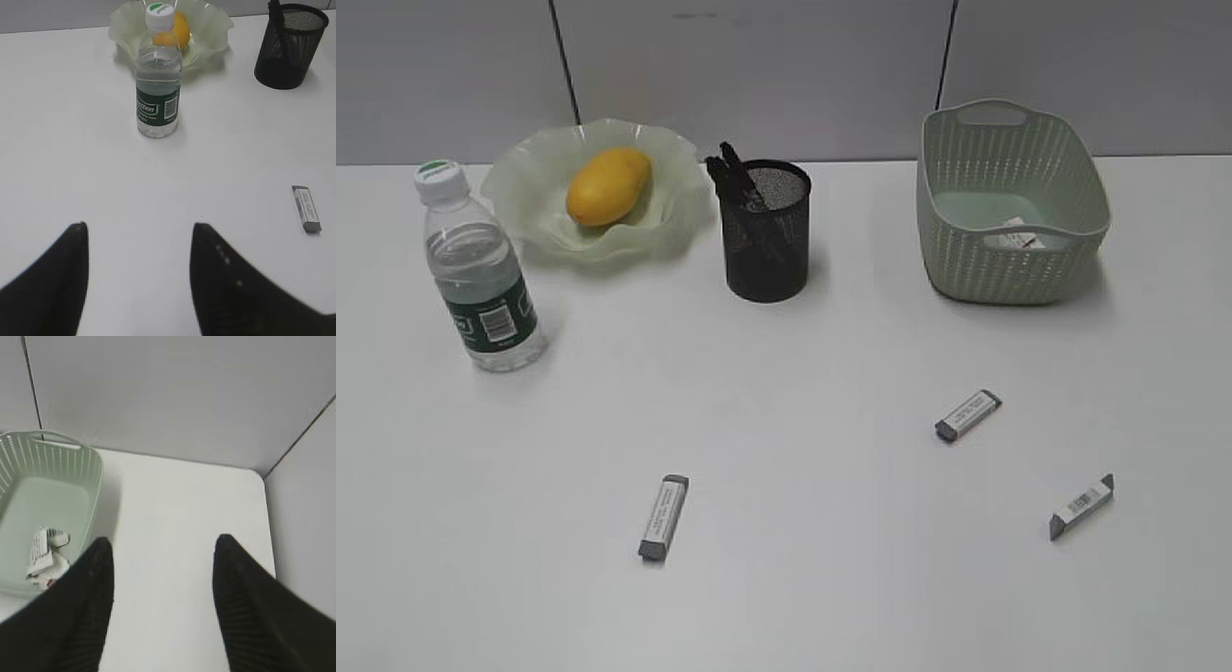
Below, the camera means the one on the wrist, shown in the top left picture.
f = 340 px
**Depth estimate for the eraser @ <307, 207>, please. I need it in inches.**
15.5 inches.

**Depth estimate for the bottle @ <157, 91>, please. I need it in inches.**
16.6 inches.

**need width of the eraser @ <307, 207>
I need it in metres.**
0.019 metres.

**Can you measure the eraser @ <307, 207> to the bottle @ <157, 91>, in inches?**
8.6 inches.

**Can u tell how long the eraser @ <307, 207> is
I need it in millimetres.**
58 millimetres.

